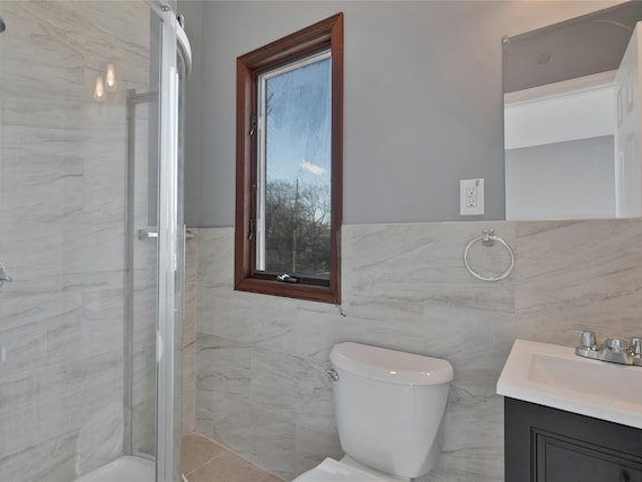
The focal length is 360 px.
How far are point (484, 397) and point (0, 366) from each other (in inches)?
58.4

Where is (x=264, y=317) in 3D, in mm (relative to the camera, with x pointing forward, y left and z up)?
(1810, 281, -385)

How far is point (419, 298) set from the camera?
4.32ft

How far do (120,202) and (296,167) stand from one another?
0.88 metres

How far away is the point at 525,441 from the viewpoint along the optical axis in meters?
0.79

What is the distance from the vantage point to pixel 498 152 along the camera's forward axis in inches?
47.3

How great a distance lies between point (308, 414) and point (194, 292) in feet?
3.27

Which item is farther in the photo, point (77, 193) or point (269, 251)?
point (269, 251)

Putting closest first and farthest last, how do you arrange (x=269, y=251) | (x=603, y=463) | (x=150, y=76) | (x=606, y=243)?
(x=603, y=463) < (x=606, y=243) < (x=150, y=76) < (x=269, y=251)

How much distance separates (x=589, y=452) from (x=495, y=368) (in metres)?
0.46

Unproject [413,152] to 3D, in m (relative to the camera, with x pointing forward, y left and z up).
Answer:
(1.36, -0.35, 0.34)

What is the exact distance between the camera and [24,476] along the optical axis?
1072 millimetres

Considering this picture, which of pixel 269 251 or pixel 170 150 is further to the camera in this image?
pixel 269 251

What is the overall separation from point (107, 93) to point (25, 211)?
1.50 feet

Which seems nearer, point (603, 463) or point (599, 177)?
point (603, 463)

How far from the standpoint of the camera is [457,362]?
48.6 inches

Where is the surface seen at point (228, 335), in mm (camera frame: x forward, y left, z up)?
(1969, 502, -516)

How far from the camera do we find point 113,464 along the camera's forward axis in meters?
1.22

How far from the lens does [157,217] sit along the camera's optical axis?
4.02 feet

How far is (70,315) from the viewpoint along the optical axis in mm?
1170

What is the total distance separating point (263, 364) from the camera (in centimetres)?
181

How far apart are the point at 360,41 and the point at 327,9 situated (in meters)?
0.26

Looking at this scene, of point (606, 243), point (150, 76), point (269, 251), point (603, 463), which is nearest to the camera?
point (603, 463)
